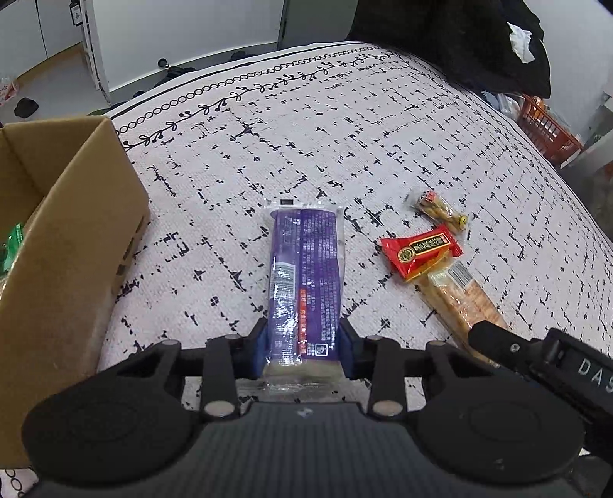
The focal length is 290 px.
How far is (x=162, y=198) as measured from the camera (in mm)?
212

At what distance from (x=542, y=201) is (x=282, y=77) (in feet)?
1.25

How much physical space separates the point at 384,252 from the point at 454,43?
16.53 inches

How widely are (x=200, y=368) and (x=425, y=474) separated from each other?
0.255 ft

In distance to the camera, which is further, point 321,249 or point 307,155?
point 307,155

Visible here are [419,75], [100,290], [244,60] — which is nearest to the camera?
[100,290]

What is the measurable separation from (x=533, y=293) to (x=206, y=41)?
141.6cm

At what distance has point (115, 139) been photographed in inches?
4.95

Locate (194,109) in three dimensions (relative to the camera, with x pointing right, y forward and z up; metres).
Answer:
(-0.120, 0.265, 0.150)

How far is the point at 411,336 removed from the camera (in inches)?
6.96

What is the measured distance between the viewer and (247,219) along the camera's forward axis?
0.21 m

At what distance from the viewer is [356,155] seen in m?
0.26

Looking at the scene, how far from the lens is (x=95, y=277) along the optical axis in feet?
0.42

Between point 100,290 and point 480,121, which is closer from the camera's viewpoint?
point 100,290

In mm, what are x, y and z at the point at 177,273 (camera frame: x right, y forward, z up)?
(-88, 181, -16)

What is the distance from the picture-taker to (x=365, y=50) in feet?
1.29

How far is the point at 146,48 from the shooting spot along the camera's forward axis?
2.693 feet

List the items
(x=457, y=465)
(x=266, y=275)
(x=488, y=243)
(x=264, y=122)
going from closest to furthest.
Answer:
(x=457, y=465), (x=266, y=275), (x=488, y=243), (x=264, y=122)

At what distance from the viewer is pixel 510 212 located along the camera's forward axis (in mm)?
261

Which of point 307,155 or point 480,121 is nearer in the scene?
point 307,155

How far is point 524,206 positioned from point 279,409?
358mm

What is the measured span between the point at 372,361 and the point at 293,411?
0.148ft

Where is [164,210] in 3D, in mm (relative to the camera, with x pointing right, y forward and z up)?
(-112, 205, 31)
